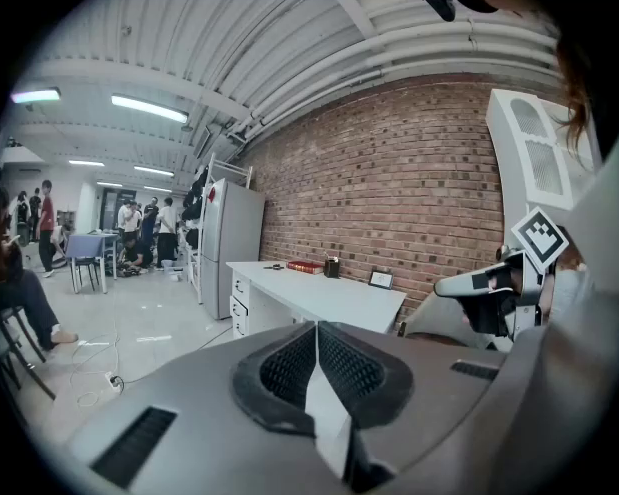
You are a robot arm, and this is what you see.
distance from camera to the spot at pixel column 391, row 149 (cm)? About 90.7 cm
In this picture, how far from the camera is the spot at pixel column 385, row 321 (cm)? About 46.6 cm
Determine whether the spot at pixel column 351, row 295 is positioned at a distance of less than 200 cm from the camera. Yes
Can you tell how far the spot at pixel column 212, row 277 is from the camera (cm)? About 141.2 cm
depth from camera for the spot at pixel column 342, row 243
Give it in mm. About 1153 mm
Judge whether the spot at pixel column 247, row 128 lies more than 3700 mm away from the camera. No
